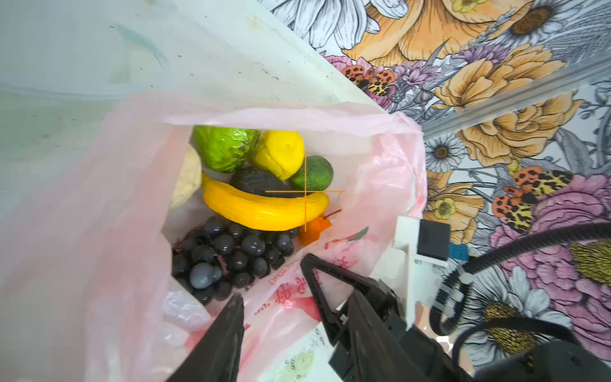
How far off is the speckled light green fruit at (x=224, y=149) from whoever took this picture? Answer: 22.3 centimeters
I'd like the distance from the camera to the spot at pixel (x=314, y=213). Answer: 27.4 centimeters
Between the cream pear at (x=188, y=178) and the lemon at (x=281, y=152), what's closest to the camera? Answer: the cream pear
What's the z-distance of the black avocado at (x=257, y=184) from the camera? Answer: 23.9 centimeters
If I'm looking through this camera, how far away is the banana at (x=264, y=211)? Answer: 21.8 centimeters
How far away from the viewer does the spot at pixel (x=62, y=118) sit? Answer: 18.6 centimeters
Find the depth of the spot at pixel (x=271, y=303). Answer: 21.2 centimeters
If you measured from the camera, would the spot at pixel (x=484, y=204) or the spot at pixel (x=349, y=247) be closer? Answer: the spot at pixel (x=349, y=247)
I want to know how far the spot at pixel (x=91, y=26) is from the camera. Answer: 21.3 centimeters
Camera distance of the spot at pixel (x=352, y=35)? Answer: 43.5 centimeters
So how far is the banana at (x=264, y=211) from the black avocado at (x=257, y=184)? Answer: 3.5 centimeters
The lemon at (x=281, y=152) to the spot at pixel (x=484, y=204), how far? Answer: 62.1 centimeters
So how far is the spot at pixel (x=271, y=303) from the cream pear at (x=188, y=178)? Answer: 13.7 centimeters
